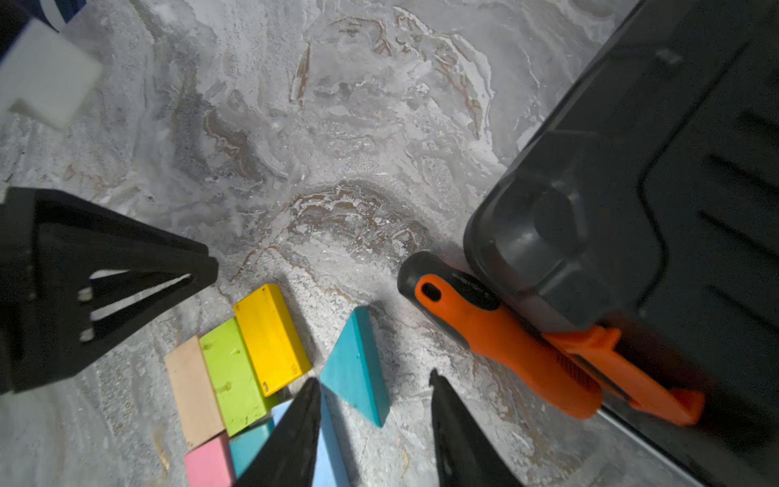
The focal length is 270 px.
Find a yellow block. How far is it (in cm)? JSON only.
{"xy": [280, 359], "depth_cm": 16.9}
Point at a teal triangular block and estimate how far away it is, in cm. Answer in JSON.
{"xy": [353, 376], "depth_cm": 14.1}
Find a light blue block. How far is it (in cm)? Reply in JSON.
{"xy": [328, 469], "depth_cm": 15.0}
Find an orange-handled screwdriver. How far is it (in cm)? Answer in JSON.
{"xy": [466, 310], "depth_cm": 13.4}
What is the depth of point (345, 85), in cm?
21.2
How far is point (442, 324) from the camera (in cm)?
14.1
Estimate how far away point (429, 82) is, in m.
0.198
